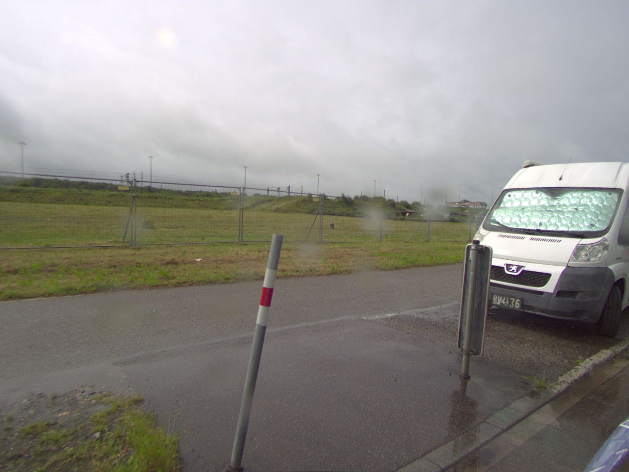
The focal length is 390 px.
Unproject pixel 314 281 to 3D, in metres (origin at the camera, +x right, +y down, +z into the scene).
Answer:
(0.00, 0.87, 7.75)

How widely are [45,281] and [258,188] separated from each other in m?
8.34

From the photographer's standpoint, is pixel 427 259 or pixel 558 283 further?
pixel 427 259

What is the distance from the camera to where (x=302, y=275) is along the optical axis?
27.3 feet

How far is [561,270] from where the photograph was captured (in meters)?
4.98

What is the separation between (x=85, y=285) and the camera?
6.05m

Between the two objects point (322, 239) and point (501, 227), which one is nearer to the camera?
point (501, 227)

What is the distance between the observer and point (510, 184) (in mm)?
6801

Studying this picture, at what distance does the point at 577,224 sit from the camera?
5416mm

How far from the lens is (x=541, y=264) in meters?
5.20

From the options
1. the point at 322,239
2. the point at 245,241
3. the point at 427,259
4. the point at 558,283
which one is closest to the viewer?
the point at 558,283

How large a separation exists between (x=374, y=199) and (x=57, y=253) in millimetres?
12039

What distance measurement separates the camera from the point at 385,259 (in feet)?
36.7

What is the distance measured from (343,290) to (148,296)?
10.7 ft

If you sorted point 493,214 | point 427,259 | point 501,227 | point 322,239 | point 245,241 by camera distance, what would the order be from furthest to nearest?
point 322,239
point 245,241
point 427,259
point 493,214
point 501,227

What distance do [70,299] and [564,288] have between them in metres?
6.71

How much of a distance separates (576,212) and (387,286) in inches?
134

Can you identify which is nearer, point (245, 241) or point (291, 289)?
point (291, 289)

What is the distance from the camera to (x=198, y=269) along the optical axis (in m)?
7.97

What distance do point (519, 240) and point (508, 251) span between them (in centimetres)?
61

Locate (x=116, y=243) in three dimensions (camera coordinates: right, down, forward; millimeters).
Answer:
(-5850, 214, 11610)

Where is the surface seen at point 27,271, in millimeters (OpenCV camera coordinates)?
(-5056, 592, 6924)

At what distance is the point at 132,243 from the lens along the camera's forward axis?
11.5 metres
